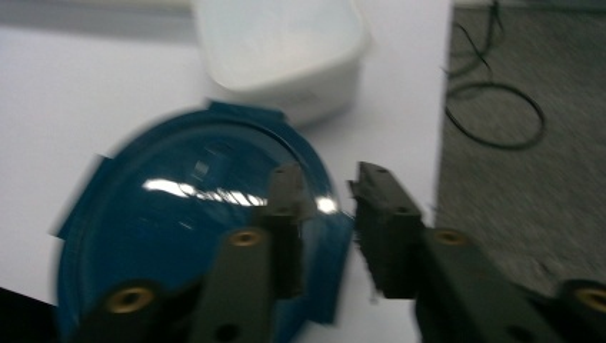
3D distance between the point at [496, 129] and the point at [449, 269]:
113.5 cm
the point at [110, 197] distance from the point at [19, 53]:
31.8 cm
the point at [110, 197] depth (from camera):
16.6 cm
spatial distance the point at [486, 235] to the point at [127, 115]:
91.7 cm
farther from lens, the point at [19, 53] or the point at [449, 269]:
The point at [19, 53]
